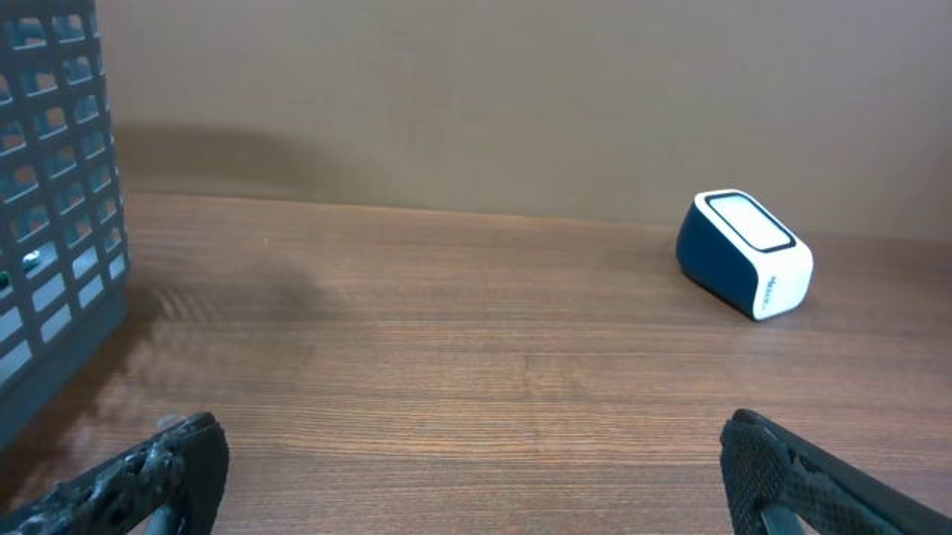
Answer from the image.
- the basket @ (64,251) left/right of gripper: Left.
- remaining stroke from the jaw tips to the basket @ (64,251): 19 centimetres.
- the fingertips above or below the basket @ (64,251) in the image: Below.
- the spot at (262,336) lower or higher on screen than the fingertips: Higher.
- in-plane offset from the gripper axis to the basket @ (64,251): Left 25 centimetres, then down 5 centimetres.
